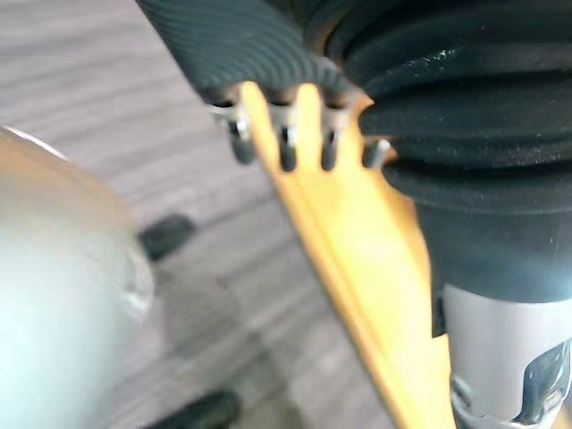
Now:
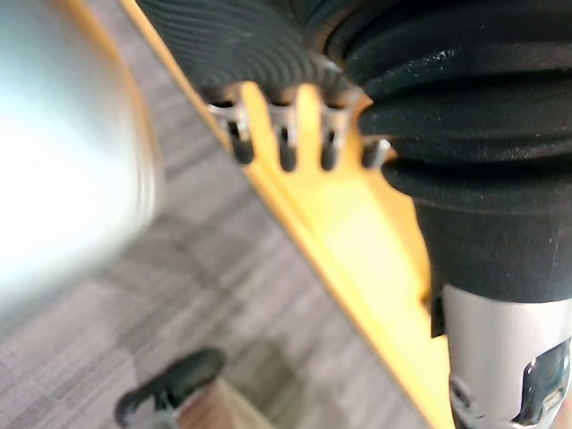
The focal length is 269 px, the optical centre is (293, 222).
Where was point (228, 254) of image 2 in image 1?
[262, 298]
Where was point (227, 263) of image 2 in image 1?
[260, 307]
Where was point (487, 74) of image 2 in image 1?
on the gripper
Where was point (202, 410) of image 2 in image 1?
out of view
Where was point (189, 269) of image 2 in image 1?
[226, 306]
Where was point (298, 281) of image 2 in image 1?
[326, 338]
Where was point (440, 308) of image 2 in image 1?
on the gripper
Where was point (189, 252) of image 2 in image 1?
[229, 290]
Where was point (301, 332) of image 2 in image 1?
[322, 397]
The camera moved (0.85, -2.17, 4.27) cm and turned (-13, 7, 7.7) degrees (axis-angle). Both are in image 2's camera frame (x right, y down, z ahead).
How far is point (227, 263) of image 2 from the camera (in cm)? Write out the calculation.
In image 1: (260, 307)
Lens distortion: small
Corrected for the turn = (260, 307) rotated by (13, -7, -7.7) degrees = (236, 250)
Parallax in y = 250 - 263 = -13 px
Pixels from centre = 250 - 222 = 28 px
Depth = (focal length * move down - pixels from centre * move ahead) / parallax = (269 * (-2.17) - 28 * 4.27) / (-13) = (-583.73 - 119.56) / (-13) = -703.29 / (-13) = 54.1 cm
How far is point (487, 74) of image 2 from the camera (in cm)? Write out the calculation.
In image 1: it moves with the camera, so can't triangulate
Depth by eye: about 4.8 cm
